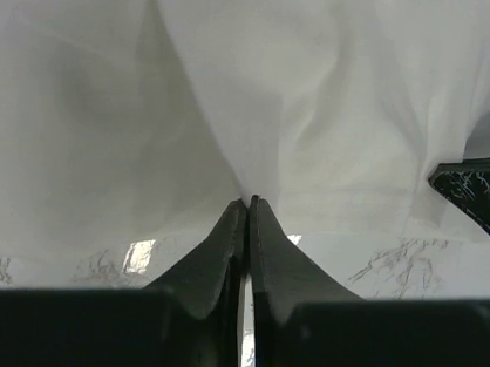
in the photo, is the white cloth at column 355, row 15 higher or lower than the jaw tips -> higher
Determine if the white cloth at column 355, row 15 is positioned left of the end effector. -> no
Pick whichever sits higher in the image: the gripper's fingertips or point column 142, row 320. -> the gripper's fingertips
